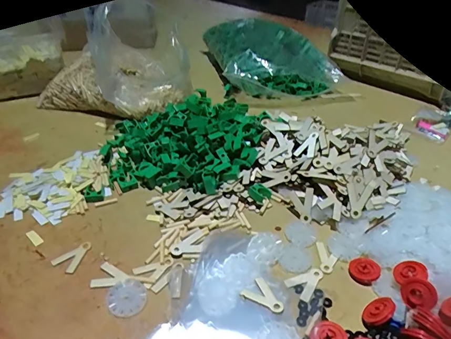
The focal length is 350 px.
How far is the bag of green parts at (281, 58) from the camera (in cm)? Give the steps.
Endpoints: (203, 35), (342, 75)
Physical size ≈ 33.8 cm
Apparent size = sqrt((342 - 203)^2 + (75 - 35)^2) = 145 px
Distance from the camera = focal length * physical size / apparent size = 350 * 33.8 / 145 = 81.6 cm
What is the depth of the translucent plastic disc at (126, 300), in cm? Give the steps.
Endpoints: (105, 298), (147, 298)
Physical size ≈ 4.2 cm
Apparent size = 147 - 105 = 42 px
Distance from the camera = focal length * physical size / apparent size = 350 * 4.2 / 42 = 35.0 cm
